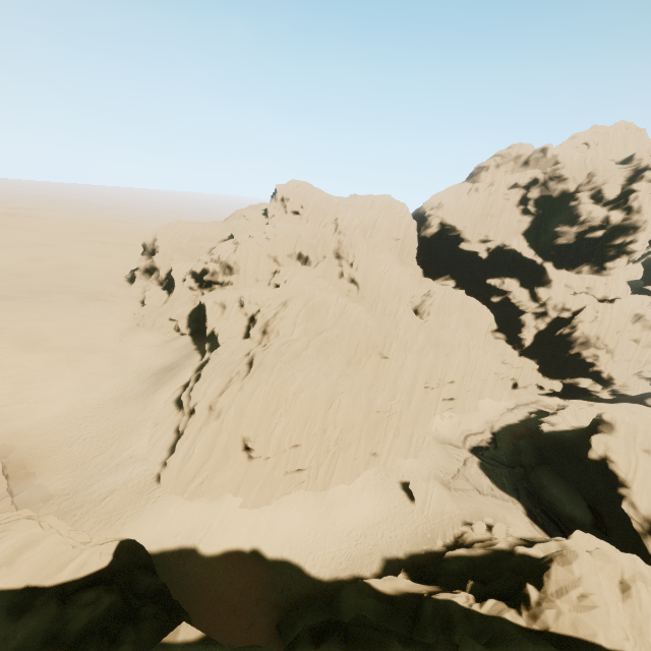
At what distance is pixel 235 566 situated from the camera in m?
24.3

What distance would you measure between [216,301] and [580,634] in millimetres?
46635

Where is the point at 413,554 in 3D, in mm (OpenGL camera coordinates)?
(7450, -19423, -27562)

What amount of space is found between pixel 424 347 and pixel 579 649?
1235 inches

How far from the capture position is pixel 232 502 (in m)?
27.2

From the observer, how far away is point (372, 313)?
150 feet

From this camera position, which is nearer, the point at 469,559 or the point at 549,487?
the point at 469,559

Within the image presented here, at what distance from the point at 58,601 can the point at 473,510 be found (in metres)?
32.9

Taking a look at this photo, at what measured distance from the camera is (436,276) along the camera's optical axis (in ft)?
218

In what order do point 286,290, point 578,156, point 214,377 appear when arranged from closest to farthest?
1. point 214,377
2. point 286,290
3. point 578,156

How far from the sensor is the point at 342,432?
32.7m

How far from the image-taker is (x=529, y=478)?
122ft

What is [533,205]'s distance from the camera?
192 ft

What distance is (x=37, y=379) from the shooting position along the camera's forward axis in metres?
35.6

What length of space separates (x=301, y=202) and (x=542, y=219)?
43.5 metres

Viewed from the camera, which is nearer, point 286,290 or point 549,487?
point 549,487

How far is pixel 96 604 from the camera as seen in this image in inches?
512

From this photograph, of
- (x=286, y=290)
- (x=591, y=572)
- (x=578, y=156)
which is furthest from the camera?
(x=578, y=156)

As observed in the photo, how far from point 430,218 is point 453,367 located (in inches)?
1307

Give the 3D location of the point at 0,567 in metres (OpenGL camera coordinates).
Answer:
(-12.34, -9.17, -12.36)

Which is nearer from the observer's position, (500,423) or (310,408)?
(310,408)

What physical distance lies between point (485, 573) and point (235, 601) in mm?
16808

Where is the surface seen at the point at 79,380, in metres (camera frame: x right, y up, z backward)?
(-28.63, -6.46, -37.94)
